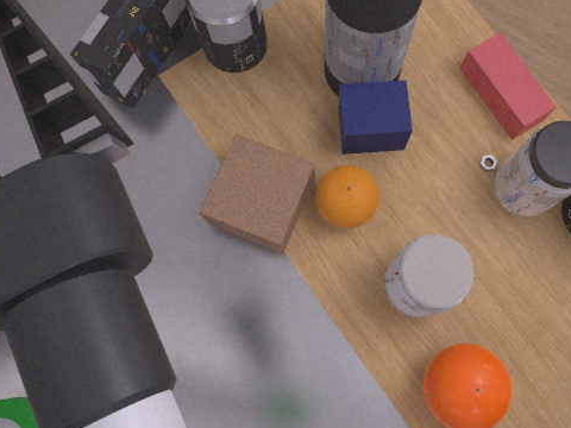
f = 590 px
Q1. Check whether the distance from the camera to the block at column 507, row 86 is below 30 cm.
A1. no

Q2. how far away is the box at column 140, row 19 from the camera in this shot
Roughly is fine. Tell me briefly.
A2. Estimated at 60 cm.

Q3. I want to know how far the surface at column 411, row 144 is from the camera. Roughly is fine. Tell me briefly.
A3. 65 cm from the camera.

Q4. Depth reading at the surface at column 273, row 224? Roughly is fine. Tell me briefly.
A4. Estimated at 59 cm.

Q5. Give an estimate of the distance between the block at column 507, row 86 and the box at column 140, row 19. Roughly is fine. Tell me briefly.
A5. Best guess: 39 cm.

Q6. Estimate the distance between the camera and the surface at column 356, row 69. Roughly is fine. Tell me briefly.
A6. Roughly 59 cm from the viewpoint.

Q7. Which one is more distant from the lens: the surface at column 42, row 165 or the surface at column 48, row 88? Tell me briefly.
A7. That would be the surface at column 48, row 88.

